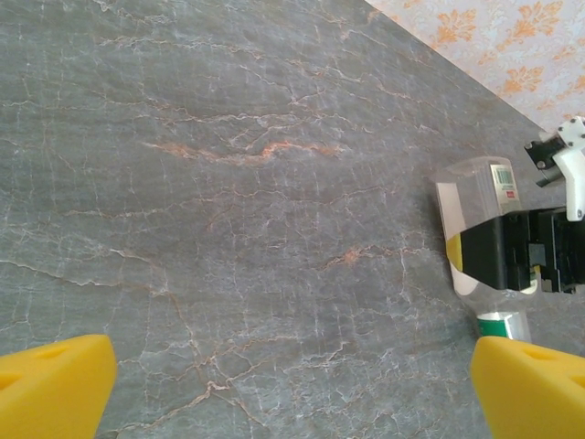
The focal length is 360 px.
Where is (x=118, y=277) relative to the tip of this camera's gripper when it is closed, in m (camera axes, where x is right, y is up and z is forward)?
(-0.104, 0.000, 0.122)

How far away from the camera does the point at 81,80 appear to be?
0.242m

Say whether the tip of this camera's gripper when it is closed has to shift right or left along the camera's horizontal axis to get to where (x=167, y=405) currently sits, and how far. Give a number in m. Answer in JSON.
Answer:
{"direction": "left", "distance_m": 0.071}

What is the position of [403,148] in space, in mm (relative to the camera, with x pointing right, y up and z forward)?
(126, 78, 392)

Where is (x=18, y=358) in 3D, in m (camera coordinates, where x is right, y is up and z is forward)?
(-0.058, -0.030, 0.077)

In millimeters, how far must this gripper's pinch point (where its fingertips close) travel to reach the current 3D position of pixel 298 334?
175

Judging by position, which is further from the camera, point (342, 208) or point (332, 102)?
point (332, 102)

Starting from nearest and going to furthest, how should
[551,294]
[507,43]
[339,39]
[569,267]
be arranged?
[569,267] → [339,39] → [551,294] → [507,43]

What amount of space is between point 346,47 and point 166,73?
217 mm

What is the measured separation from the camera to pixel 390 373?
291 mm

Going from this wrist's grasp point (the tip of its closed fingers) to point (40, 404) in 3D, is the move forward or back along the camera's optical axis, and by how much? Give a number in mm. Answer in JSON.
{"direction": "back", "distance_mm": 26}

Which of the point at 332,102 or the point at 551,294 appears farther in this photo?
the point at 551,294

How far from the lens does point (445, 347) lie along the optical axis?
1.081 ft

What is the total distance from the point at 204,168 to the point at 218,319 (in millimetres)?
109

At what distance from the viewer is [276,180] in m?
0.296

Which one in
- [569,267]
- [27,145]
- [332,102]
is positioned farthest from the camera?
[332,102]

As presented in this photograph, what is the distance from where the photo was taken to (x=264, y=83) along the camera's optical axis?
323 mm

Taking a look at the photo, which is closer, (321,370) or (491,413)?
(491,413)

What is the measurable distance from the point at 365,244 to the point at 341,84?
173mm

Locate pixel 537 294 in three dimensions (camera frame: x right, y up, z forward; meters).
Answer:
(0.303, -0.090, 0.432)

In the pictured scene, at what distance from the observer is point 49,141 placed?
0.221 metres

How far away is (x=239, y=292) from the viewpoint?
0.250m

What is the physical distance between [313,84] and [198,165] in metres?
0.157

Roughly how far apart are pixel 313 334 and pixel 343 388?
0.148ft

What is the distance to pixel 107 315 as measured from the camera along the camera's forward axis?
8.14 inches

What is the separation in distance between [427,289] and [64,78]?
1.118ft

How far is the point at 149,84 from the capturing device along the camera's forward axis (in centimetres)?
26.6
